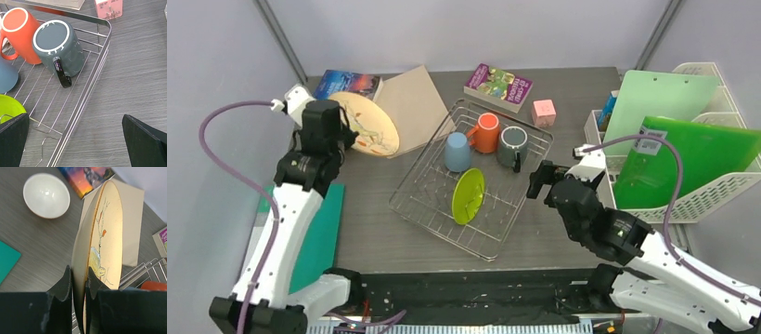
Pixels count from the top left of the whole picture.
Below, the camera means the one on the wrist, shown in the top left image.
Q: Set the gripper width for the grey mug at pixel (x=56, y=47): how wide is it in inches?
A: 3.1 in
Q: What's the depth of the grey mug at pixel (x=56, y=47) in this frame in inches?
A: 11.1 in
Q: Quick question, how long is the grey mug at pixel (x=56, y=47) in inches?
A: 4.7 in
